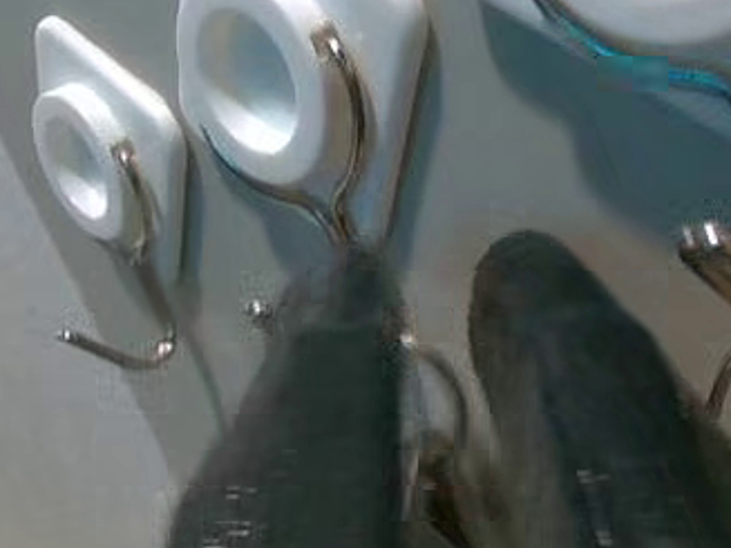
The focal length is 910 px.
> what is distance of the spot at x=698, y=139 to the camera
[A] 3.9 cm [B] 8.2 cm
[B] 8.2 cm
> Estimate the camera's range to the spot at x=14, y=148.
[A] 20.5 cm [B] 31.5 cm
[A] 20.5 cm
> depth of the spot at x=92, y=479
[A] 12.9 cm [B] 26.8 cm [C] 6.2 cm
[B] 26.8 cm
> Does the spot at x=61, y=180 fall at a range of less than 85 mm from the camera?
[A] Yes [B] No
[B] No
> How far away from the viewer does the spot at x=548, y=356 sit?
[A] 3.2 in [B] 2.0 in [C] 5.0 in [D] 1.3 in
[A] 3.2 in
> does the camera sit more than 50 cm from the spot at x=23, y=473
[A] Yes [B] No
[B] No
